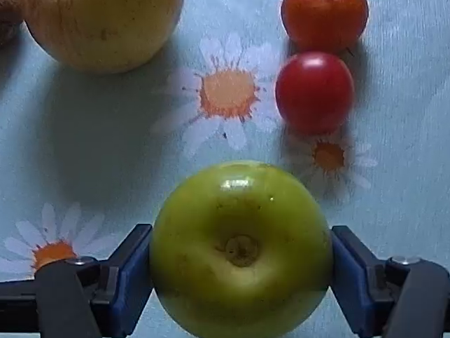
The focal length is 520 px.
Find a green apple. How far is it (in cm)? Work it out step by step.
Location: (240, 245)
Edge pixels: (150, 252), (331, 252)
Apparent size = 331 - 150 = 181 px
True size: about 4.2 cm
Distance from the camera = focal length * true size / apparent size = 520 * 4.2 / 181 = 12.1 cm
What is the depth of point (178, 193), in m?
0.121
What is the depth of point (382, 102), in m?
0.214
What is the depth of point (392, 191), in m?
0.192
